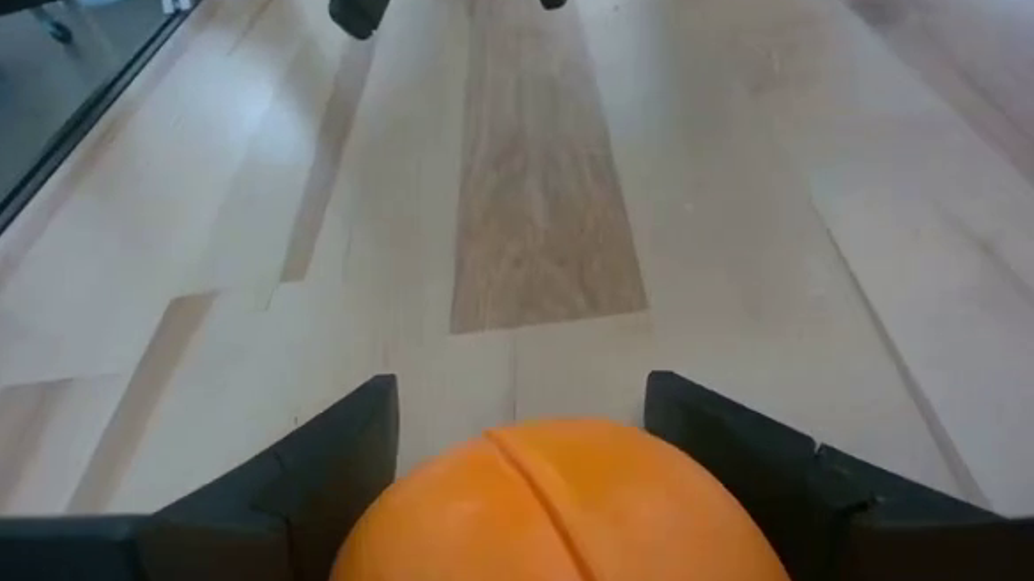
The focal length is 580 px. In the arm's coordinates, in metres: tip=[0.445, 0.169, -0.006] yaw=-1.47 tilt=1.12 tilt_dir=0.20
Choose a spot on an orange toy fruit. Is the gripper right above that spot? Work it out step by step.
Orange toy fruit: pixel (563, 516)
Spot straight below the gripper: (531, 417)
Offset right in the image: about 0.006 m
Offset up in the image: about -0.039 m
Image right, in the arm's axes = (cos(yaw), sin(yaw)) = (cos(-1.47), sin(-1.47)) = (0.101, -0.995)
Image up, in the arm's axes = (-sin(yaw), cos(yaw)) = (0.995, 0.101)
Move = offset right * image right + offset up * image up = 0.006 * (0.101, -0.995) + (-0.039) * (0.995, 0.101) = (-0.038, -0.010) m
Goal = tip + move = (0.445, 0.169) + (-0.038, -0.010) = (0.407, 0.159) m
Distance to move = sqrt((-0.038)^2 + (-0.010)^2) = 0.039 m
Lined up (within 0.02 m)? 0.039 >= 0.02, so no
